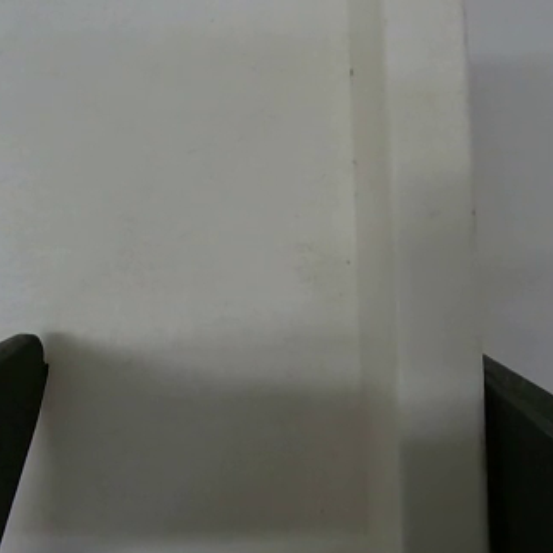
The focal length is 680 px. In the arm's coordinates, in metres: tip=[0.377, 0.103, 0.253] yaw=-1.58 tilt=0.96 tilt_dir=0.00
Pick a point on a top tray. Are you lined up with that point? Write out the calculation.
Top tray: at (419, 204)
Going straight down, the gripper lands at: (235, 354)
Gap right in the picture ≈ 0.034 m
Gap up in the picture ≈ 0.026 m
Picture right, in the arm's axes = (cos(yaw), sin(yaw)) = (cos(-1.58), sin(-1.58)) = (-0.009, -1.000)
Picture up, in the arm's axes = (-sin(yaw), cos(yaw)) = (1.000, -0.009)
Move = gap right * picture right + gap up * picture up = 0.034 * (-0.009, -1.000) + 0.026 * (1.000, -0.009) = (0.026, -0.034) m
Target = tip + move = (0.377, 0.103) + (0.026, -0.034) = (0.403, 0.069) m
Length of the move = sqrt(0.026^2 + (-0.034)^2) = 0.043 m
Lined up (within 0.02 m)? 0.043 >= 0.02, so no
